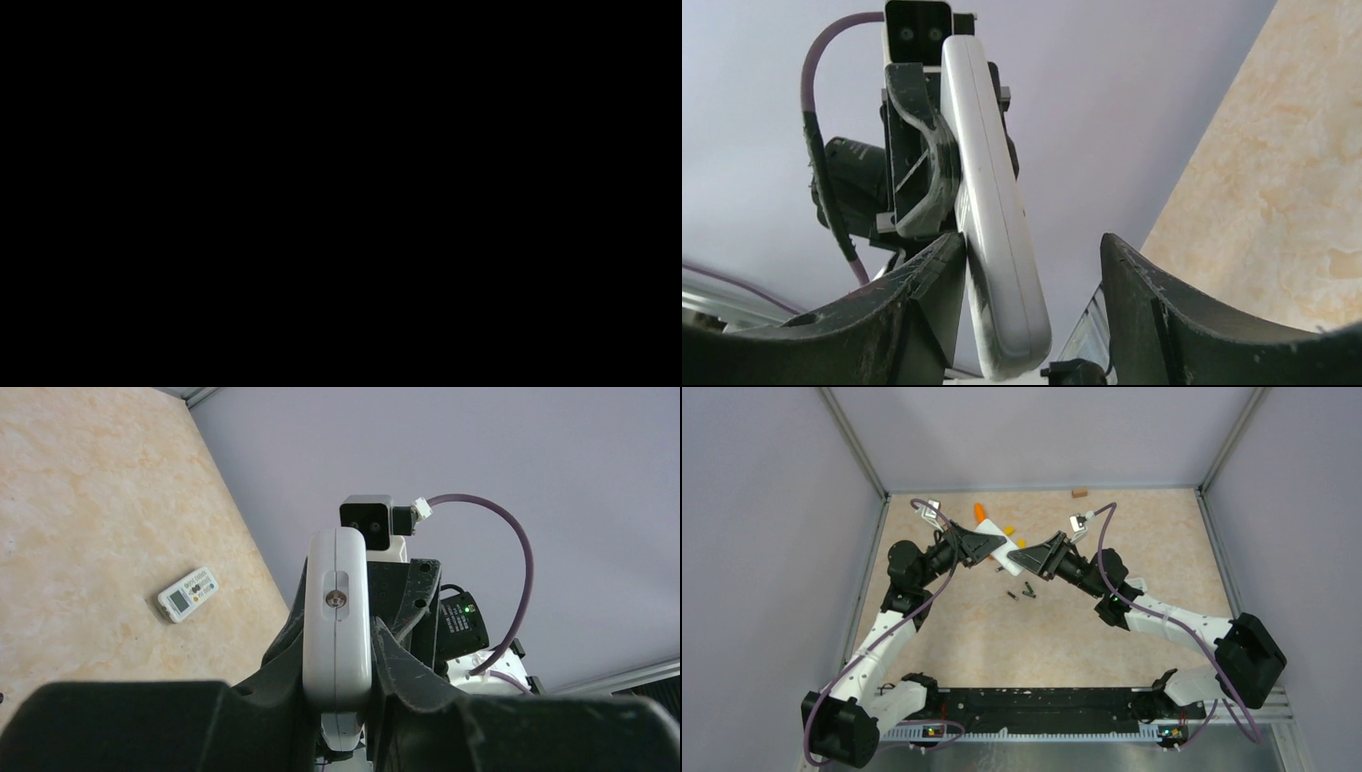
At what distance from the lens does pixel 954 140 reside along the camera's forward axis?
15.1 cm

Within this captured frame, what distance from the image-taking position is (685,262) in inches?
27.71

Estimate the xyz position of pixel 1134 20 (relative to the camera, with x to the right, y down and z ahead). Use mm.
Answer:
(183, -279, 635)

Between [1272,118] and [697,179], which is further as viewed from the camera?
[697,179]

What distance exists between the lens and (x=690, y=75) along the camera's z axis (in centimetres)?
61.6

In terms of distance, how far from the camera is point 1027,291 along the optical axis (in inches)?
4.59

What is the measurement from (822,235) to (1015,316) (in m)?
0.683

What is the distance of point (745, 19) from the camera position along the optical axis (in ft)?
1.960

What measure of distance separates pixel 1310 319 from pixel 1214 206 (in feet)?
0.691

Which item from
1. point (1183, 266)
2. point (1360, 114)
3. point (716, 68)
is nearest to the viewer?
point (1360, 114)

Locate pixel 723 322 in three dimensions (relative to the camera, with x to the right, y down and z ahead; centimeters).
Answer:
(-51.8, 22.5, 71.8)

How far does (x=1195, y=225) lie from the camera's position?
1.861 feet

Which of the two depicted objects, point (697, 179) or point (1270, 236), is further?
point (697, 179)

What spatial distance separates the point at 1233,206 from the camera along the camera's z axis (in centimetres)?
50.7

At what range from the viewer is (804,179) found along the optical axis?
674 millimetres

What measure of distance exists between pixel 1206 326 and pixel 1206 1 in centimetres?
71.1

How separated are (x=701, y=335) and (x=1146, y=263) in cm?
9.5

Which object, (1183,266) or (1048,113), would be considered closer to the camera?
(1183,266)

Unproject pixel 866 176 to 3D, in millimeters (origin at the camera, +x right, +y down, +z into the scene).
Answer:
(-112, -11, 294)

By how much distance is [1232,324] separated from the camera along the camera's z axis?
6.8 centimetres

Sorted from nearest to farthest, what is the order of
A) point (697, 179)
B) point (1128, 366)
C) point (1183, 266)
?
1. point (1128, 366)
2. point (1183, 266)
3. point (697, 179)

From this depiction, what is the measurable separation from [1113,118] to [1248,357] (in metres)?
0.666

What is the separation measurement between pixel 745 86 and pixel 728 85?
0.081 ft
